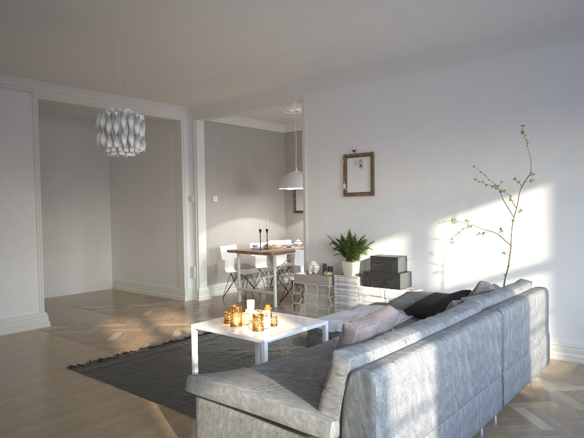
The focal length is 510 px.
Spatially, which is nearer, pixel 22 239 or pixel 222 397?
pixel 222 397

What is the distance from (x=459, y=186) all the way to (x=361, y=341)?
117 inches

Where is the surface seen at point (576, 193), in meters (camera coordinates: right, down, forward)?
(2.36, -0.28, 4.19)

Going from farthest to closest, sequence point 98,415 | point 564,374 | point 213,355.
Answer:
point 213,355 > point 564,374 > point 98,415

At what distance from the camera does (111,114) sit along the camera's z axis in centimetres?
374

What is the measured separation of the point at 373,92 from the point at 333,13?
5.46 ft

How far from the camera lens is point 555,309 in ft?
14.2

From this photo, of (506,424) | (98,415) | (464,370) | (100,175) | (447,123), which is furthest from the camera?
(100,175)

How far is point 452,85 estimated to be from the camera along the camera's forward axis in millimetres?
4832

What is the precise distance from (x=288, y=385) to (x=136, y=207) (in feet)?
20.6

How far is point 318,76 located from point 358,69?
495 mm

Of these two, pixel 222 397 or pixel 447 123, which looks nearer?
pixel 222 397

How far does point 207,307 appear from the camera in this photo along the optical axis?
6.86 metres

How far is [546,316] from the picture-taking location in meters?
3.79

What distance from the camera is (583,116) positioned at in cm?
414

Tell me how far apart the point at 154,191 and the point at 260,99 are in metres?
2.45

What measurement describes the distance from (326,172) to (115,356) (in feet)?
9.72

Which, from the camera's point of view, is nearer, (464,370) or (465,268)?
(464,370)

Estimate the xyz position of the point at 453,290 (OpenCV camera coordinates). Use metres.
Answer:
(1.56, 0.61, 4.90)

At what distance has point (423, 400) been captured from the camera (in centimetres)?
220

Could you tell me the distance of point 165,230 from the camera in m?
7.63

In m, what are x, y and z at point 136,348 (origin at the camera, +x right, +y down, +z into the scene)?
(-1.50, 1.16, 4.85)

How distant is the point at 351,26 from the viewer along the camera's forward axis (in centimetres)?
410
